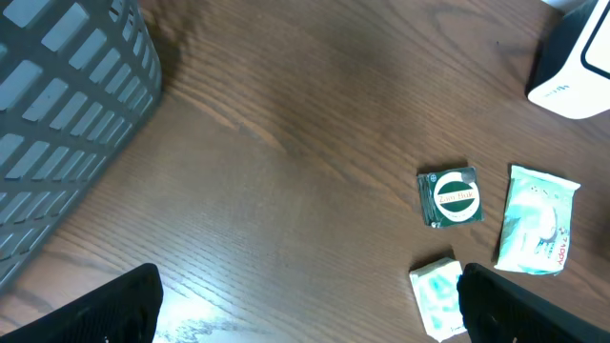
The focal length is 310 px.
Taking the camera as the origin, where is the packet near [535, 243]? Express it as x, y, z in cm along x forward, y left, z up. (35.3, -26.2, -8.2)
